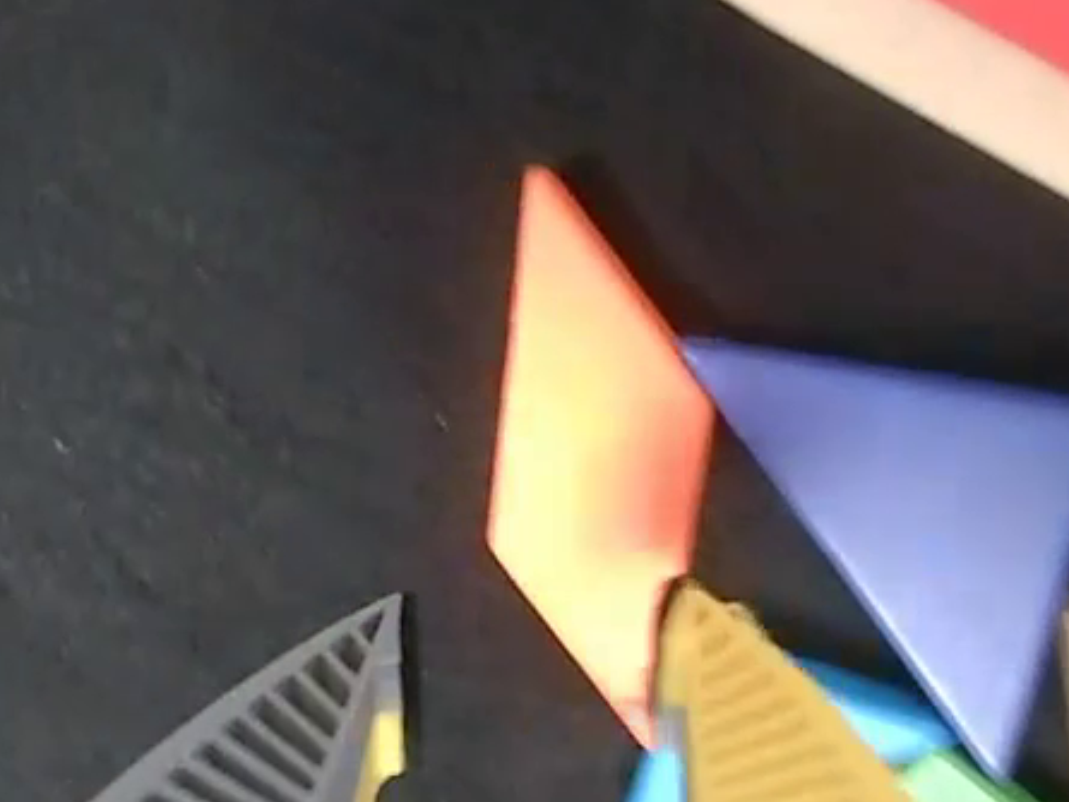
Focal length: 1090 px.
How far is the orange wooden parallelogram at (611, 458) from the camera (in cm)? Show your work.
Real span ≈ 2.6 cm
Endpoints: (496, 447), (706, 468)
Apparent span = sqrt((706 - 496)^2 + (468 - 447)^2) = 211 px
Depth = focal length * real span / apparent span = 1090 * 2.6 / 211 = 13.4 cm
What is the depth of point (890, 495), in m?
0.127
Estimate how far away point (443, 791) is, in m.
0.149
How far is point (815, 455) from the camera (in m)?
0.128
